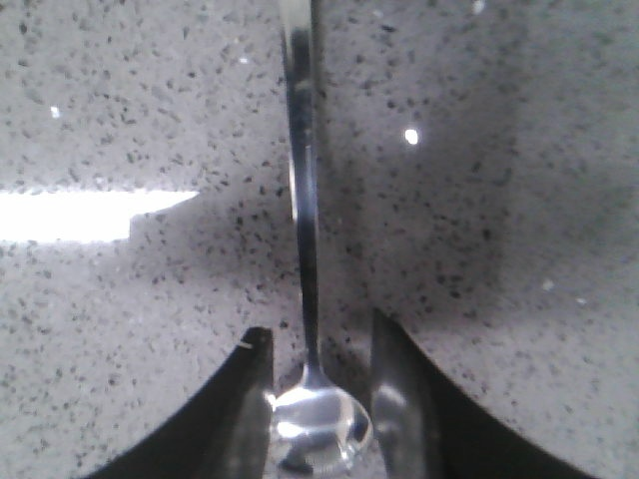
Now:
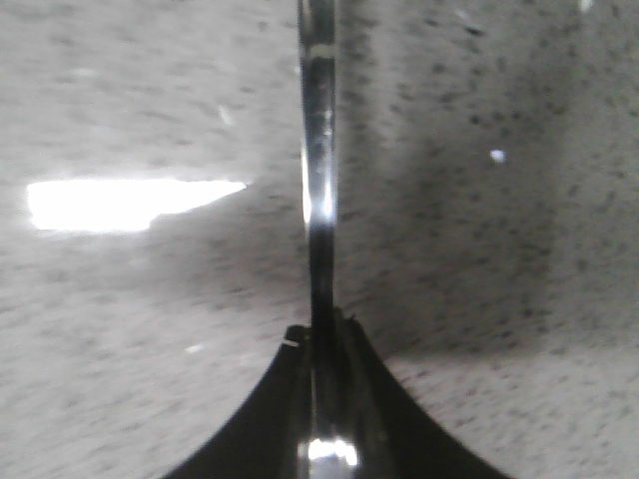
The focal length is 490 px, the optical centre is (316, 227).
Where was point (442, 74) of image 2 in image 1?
[363, 64]
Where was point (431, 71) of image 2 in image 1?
[354, 61]
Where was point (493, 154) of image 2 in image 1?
[407, 134]
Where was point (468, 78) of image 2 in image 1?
[385, 68]
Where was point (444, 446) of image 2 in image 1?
on the gripper
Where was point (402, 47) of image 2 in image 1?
[328, 40]
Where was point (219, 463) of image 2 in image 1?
on the gripper
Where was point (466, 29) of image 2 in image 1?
[382, 26]
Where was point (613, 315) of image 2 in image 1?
[514, 276]
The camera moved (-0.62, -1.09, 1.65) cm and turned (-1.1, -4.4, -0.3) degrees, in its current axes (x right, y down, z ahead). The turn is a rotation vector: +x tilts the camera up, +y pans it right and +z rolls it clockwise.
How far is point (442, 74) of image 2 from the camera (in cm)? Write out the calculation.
Same point in image 1: (363, 64)
Lens distortion: small
With the camera's turn undone = (363, 64) rotated by (1.1, 4.4, 0.3) degrees = (403, 52)
Shift in x = 403 - 442 = -39 px
Pixels from centre = 403 - 316 = 87 px
Depth = (focal length × move right - pixels from centre × move ahead) / shift = (490 × (-0.62) - 87 × 1.65) / (-39) = (-303.8 - 143.55) / (-39) = -447.35 / (-39) = 11.5 cm
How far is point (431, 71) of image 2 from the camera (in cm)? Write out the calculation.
Same point in image 1: (354, 61)
Lens distortion: small
With the camera's turn undone = (354, 61) rotated by (1.1, 4.4, 0.3) degrees = (393, 49)
Shift in x = 393 - 431 = -38 px
Pixels from centre = 393 - 316 = 77 px
Depth = (focal length × move right - pixels from centre × move ahead) / shift = (490 × (-0.62) - 77 × 1.65) / (-38) = (-303.8 - 127.05) / (-38) = -430.85 / (-38) = 11.3 cm
